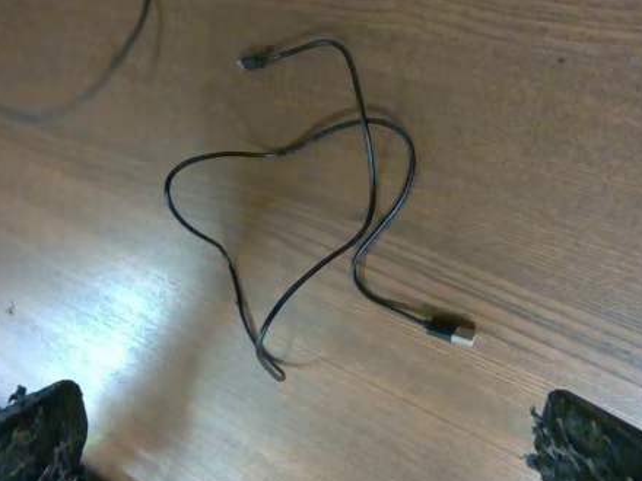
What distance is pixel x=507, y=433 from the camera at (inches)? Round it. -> 12 inches.
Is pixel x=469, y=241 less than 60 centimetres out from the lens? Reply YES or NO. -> YES.
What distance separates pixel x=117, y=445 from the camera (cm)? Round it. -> 47 centimetres.
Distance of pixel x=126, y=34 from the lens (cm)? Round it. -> 40 centimetres.
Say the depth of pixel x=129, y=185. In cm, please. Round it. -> 42 centimetres.
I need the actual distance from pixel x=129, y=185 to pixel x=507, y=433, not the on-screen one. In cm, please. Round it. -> 36 centimetres.
